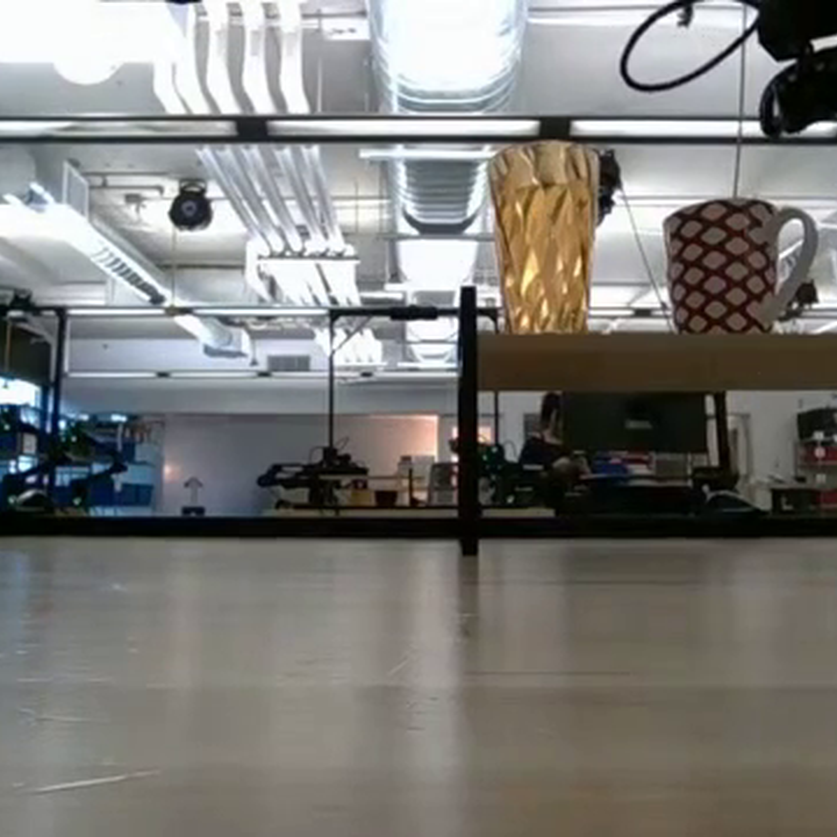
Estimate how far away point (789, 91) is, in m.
0.544
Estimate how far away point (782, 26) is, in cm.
58.4
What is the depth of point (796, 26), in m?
0.578
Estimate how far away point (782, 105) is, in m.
0.560
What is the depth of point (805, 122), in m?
0.582
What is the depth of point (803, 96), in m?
0.550
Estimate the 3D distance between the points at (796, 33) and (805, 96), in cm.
7.1
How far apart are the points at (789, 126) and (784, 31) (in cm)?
7.4
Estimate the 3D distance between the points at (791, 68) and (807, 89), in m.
0.019
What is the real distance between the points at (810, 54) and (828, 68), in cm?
1.6
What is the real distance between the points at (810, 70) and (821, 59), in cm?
1.0
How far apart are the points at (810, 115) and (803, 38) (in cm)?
6.8
